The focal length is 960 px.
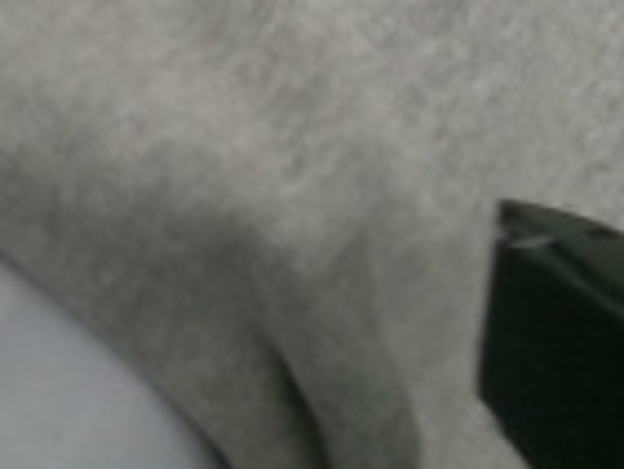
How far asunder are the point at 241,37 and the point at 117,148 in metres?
0.03

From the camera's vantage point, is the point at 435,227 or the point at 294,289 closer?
the point at 294,289

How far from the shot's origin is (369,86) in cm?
14.3

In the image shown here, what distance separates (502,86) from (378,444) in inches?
2.93

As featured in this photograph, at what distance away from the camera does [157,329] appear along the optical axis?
4.23 inches

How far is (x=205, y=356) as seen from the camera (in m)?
0.11

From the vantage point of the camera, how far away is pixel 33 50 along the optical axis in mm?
114

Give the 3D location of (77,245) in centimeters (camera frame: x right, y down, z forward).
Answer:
(-2.6, 0.1, 10.6)

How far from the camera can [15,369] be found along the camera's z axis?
122 mm

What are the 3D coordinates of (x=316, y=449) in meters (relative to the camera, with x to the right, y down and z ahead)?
(0.000, 0.024, 0.111)

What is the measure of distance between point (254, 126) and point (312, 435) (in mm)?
39

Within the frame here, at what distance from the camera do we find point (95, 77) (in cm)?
11.6

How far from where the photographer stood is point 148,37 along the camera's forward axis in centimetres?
12.6

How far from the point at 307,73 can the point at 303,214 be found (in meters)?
0.03

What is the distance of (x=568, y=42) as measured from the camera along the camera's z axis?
177mm

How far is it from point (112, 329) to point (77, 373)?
16 mm

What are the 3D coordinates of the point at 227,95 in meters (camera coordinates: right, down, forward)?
(-0.011, -0.018, 0.125)

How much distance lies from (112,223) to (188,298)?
0.48 inches

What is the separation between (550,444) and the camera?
0.316 ft
